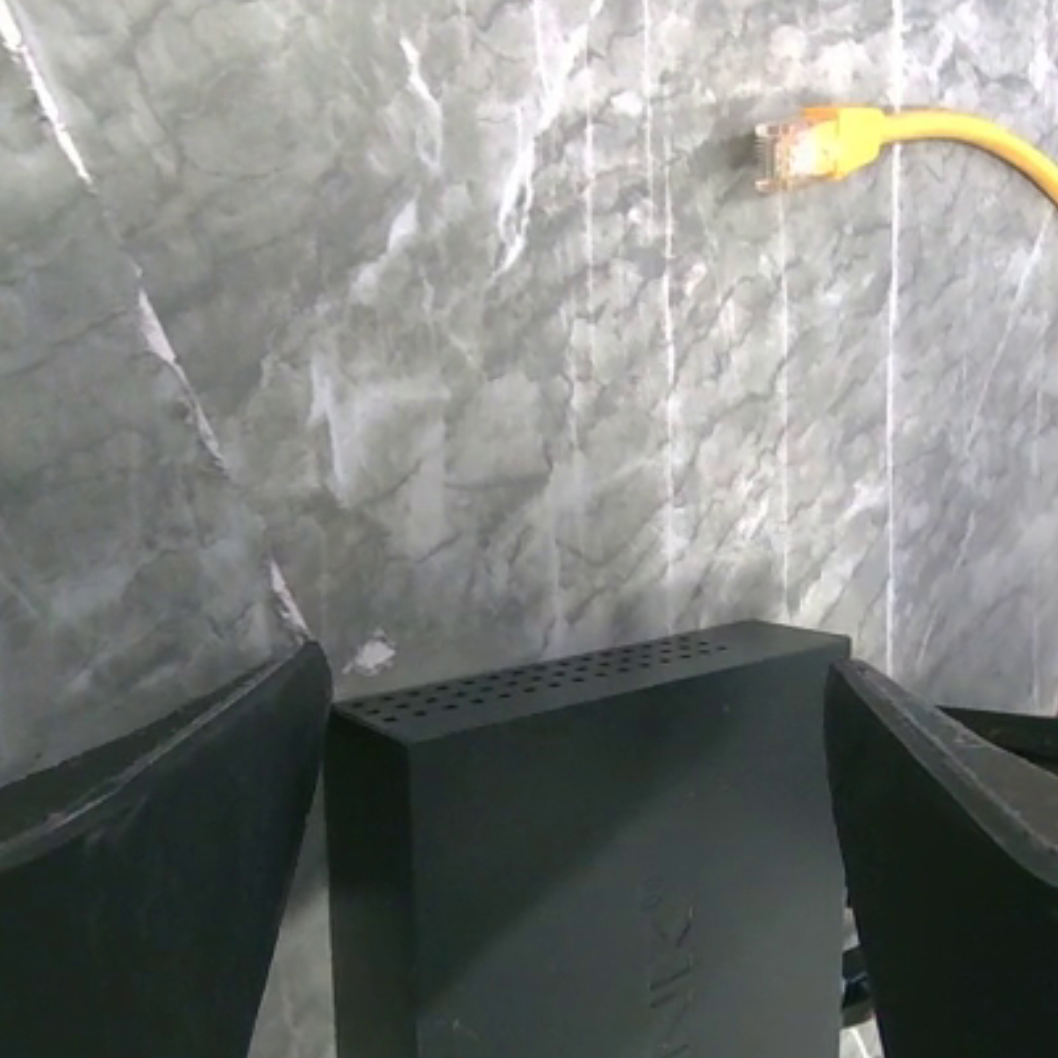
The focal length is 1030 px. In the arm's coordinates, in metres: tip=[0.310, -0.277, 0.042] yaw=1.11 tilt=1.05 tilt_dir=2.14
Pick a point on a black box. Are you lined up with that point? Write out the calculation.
Black box: pixel (590, 872)
Going straight down, the gripper lands at: (493, 663)
Error right in the image ≈ 0.009 m
Error up in the image ≈ -0.032 m
Image right, in the arm's axes = (cos(yaw), sin(yaw)) = (cos(1.11), sin(1.11)) = (0.445, 0.896)
Image up, in the arm's axes = (-sin(yaw), cos(yaw)) = (-0.896, 0.445)
Move = error right × image right + error up × image up = 0.009 × (0.445, 0.896) + (-0.032) × (-0.896, 0.445) = (0.033, -0.006) m
New position = tip + move = (0.310, -0.277) + (0.033, -0.006) = (0.343, -0.283) m
Distance to move = √(0.033² + (-0.006)²) = 0.034 m
Lined up (within 0.02 m)? 0.034 ≥ 0.02, so no
